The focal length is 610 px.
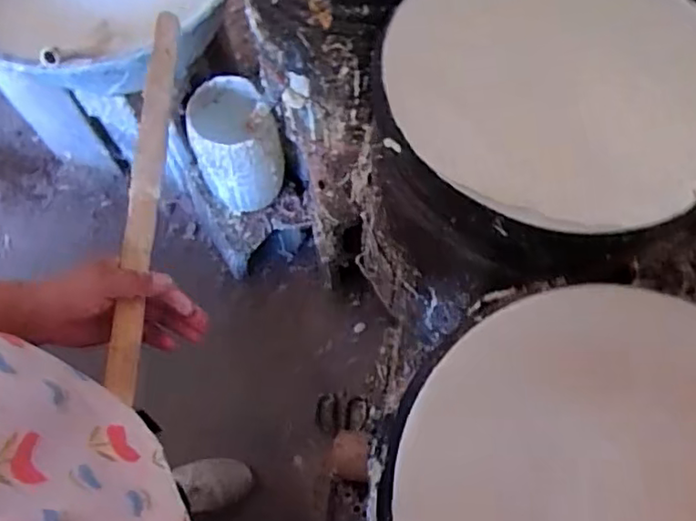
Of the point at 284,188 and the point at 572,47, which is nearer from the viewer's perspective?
the point at 572,47

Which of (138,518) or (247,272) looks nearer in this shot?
(138,518)

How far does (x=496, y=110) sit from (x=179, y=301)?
49.0 centimetres

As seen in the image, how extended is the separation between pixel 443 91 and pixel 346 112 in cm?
28.6

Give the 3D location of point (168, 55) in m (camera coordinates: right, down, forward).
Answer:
(-0.198, -0.226, 0.672)

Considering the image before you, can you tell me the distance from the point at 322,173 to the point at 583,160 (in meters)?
0.553

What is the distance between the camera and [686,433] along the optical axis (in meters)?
0.495

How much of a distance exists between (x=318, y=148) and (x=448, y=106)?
422mm

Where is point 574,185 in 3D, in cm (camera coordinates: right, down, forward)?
(30.9, -10.3, 83.3)

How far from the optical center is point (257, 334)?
1.506m

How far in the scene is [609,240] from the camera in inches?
22.84

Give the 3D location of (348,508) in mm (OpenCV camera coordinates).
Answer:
(1, 518, 1272)

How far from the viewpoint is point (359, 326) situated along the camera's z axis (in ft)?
4.809

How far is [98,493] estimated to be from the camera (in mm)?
389

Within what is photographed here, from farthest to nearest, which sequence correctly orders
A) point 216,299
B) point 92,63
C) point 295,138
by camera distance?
point 216,299, point 295,138, point 92,63

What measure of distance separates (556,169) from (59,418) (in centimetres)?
68.0

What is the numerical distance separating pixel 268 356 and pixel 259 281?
0.192m

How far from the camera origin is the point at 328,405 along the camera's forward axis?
138.4cm

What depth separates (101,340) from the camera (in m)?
0.556

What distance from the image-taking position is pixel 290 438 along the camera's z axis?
4.422ft

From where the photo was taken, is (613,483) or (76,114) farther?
(76,114)

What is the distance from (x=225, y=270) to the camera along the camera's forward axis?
1541mm

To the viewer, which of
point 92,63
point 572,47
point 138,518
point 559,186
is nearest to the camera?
point 138,518
